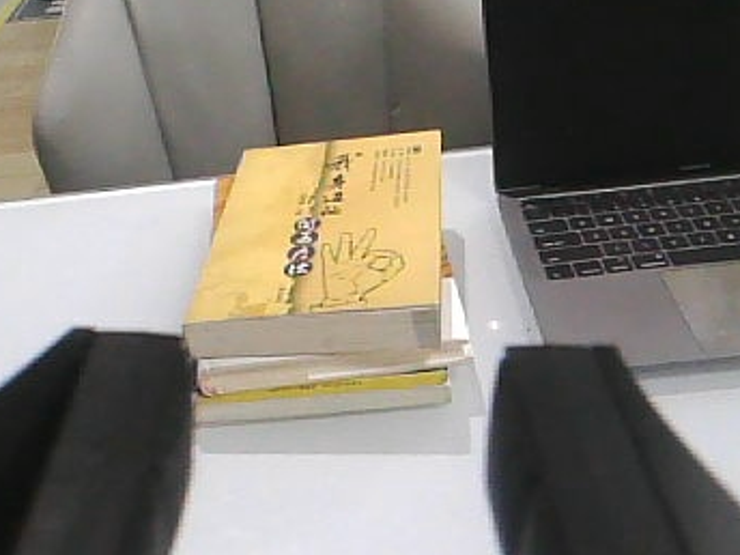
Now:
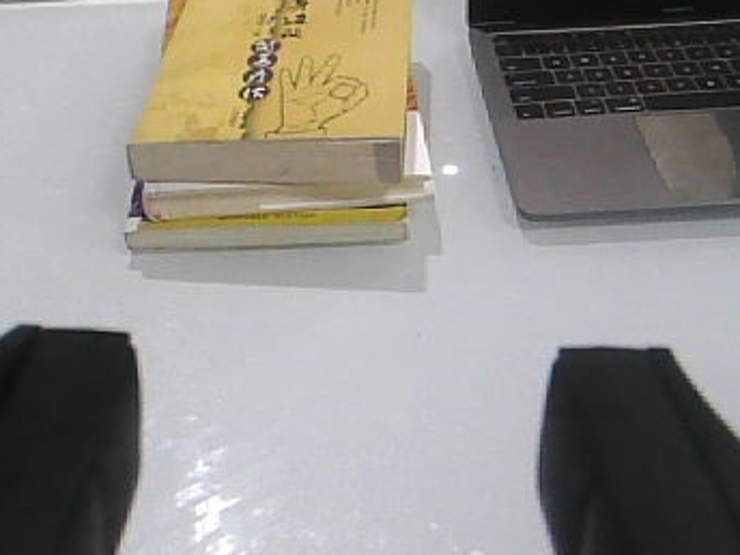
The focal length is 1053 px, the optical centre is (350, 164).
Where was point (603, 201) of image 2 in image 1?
[636, 355]
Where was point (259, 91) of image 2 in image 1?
[302, 267]
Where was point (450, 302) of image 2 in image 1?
hidden
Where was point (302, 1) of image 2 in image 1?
[339, 179]
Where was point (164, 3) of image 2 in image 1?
[211, 187]
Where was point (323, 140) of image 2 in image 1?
[365, 311]
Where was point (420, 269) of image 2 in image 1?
[464, 431]
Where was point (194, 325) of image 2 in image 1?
[251, 497]
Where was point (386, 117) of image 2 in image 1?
[422, 285]
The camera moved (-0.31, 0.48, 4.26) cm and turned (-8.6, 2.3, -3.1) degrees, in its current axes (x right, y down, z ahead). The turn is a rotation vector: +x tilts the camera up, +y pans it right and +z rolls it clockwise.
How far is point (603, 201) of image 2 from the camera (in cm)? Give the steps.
Match in image 1: (636, 355)
Lens distortion: small
With the camera's turn undone = (636, 355) rotated by (8.6, -2.3, 3.1) degrees = (580, 207)
Parallax in x = 580 - 603 = -23 px
Pixels from centre = 580 - 350 = 230 px
Depth = (focal length · move right - pixels from centre · move ahead) / parallax = (1053 · (-0.31) - 230 · 4.26) / (-23) = (-326.43 - 979.8) / (-23) = -1306.23 / (-23) = 56.8 cm
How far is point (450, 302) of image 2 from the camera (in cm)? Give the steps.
Match in image 1: hidden, so can't triangulate
Depth ≈ 53.2 cm
